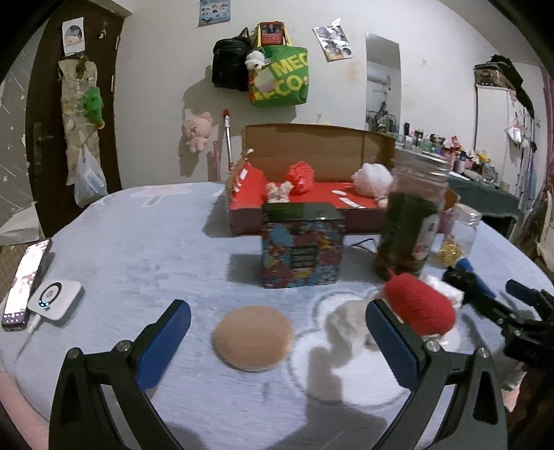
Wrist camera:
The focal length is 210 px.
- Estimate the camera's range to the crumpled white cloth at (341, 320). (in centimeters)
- About 13.7 cm
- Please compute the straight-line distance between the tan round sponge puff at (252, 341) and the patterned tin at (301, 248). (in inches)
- About 3.2 in
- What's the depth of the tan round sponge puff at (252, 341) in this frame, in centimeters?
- About 12.3 cm
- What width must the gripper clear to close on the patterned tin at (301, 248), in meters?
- About 0.066 m
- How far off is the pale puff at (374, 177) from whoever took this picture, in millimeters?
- About 386 mm
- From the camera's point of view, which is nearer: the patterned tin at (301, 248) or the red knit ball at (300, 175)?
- The patterned tin
